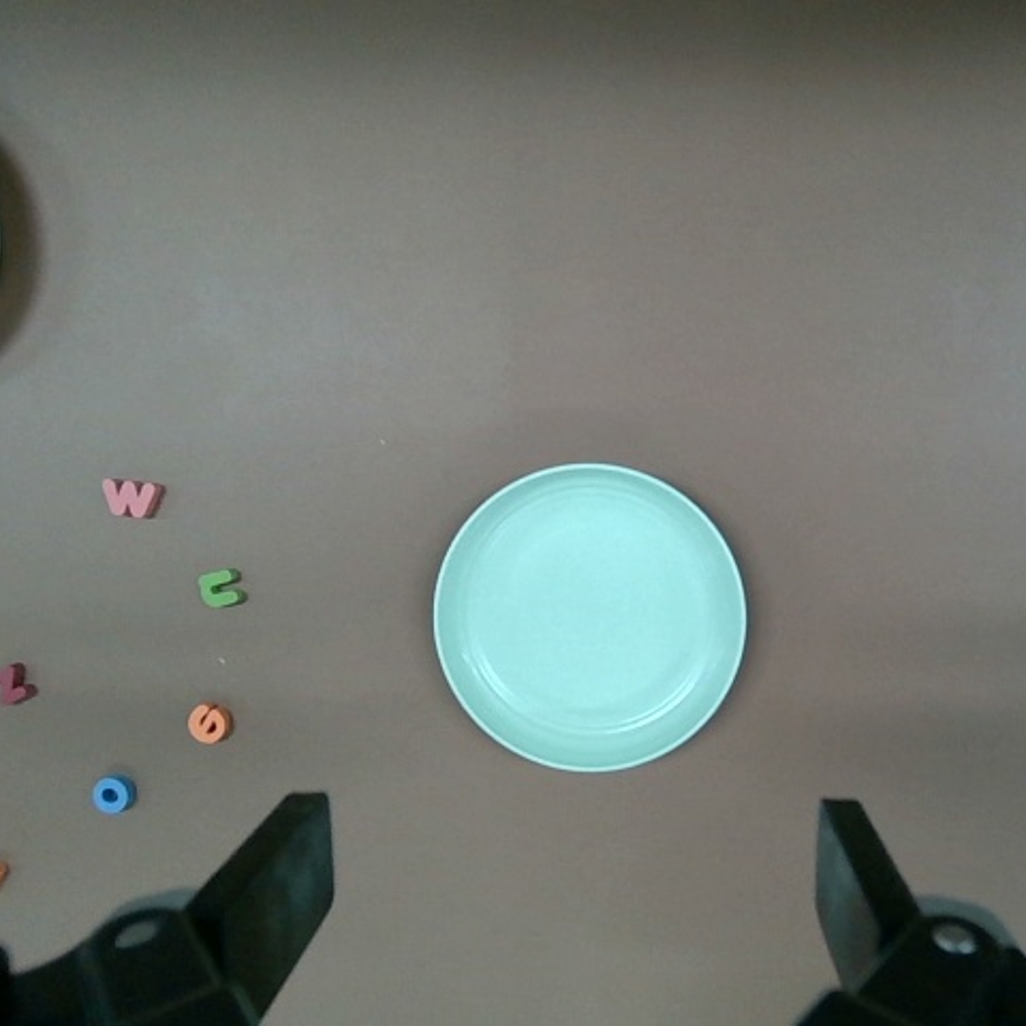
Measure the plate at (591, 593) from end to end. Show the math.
Actual size ≈ 19.8 cm
Edge pixels: (434, 617), (744, 617)
Apparent size = 744 − 434 = 310 px
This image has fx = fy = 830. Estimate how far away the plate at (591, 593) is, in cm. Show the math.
Depth = focal length × actual size ÷ apparent size = 830 × 19.8 ÷ 310 = 53.0 cm
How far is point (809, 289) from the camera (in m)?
0.523
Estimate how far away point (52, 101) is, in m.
0.534
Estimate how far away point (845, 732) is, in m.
0.547
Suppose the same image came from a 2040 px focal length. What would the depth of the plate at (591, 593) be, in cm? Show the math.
Depth = focal length × actual size ÷ apparent size = 2040 × 19.8 ÷ 310 = 130.3 cm
